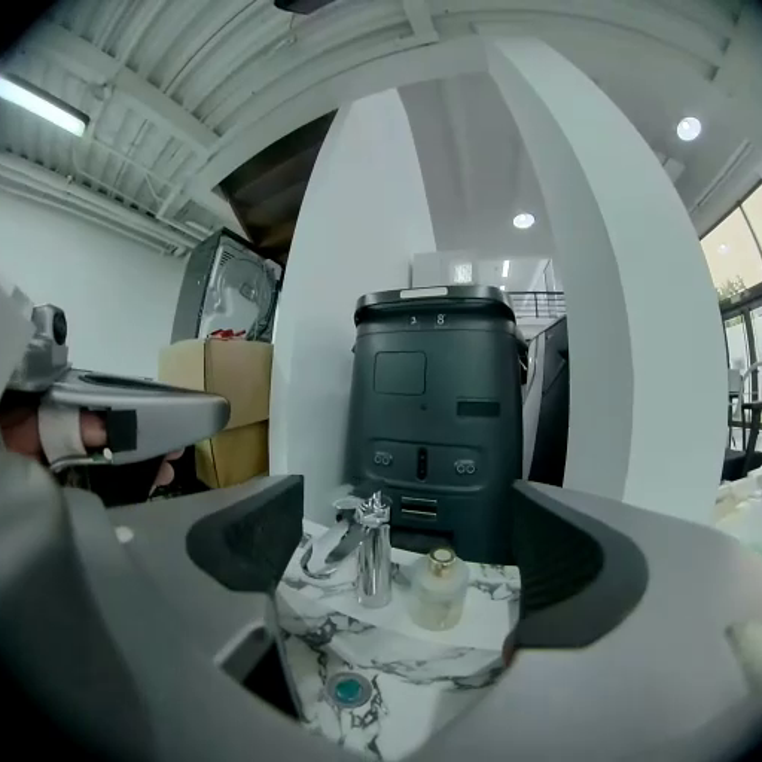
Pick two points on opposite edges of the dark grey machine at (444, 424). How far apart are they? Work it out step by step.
Actual size ≈ 50.5 cm
Edge pixels: (350, 424), (521, 424)
Apparent size = 521 − 350 = 171 px
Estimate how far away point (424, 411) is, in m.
0.605
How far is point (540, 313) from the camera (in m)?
4.444
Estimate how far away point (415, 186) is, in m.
1.927
